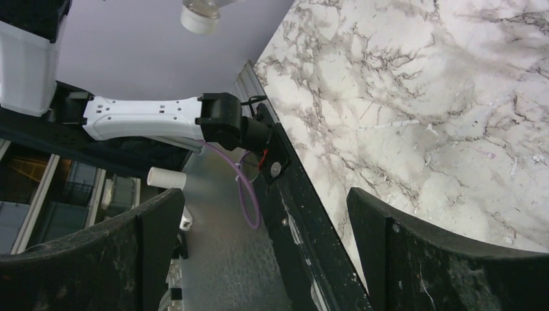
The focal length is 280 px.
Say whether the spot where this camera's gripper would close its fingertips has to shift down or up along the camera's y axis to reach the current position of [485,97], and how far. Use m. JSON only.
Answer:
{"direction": "up", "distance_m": 0.079}

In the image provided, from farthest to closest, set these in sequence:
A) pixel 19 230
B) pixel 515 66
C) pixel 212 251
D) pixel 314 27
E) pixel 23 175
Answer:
pixel 23 175 → pixel 19 230 → pixel 212 251 → pixel 314 27 → pixel 515 66

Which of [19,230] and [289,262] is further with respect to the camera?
[19,230]

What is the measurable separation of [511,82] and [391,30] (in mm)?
182

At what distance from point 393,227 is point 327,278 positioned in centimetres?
31.9

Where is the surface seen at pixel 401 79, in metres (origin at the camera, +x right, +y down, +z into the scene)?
(0.162, -0.102, 0.364)

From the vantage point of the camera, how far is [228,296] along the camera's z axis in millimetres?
549

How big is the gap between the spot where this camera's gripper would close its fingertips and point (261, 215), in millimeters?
393

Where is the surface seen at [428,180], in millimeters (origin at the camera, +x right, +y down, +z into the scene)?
(165, 25, 303)

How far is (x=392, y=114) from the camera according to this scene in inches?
14.21

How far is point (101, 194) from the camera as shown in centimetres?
215.7

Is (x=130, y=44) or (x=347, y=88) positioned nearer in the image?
(x=347, y=88)

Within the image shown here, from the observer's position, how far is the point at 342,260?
0.36 meters

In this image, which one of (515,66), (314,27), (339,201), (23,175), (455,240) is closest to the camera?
(455,240)

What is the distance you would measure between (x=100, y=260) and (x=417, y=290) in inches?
3.51

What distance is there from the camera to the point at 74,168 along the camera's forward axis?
2.17 metres

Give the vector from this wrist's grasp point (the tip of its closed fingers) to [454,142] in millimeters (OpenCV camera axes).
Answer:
(194, -34, 143)

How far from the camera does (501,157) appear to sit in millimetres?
256

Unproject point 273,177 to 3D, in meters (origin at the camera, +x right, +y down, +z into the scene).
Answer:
(-0.006, 0.037, 0.523)

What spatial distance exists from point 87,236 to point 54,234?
2.22m

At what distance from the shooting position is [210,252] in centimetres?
65.5

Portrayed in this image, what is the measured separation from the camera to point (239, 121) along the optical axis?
49.4 centimetres

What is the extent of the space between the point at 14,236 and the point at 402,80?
2.24 meters

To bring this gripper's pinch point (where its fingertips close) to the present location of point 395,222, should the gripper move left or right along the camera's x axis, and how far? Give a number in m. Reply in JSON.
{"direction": "right", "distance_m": 0.046}

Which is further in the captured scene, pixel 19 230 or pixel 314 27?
pixel 19 230

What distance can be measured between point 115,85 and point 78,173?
1881 mm

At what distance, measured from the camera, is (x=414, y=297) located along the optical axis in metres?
0.08
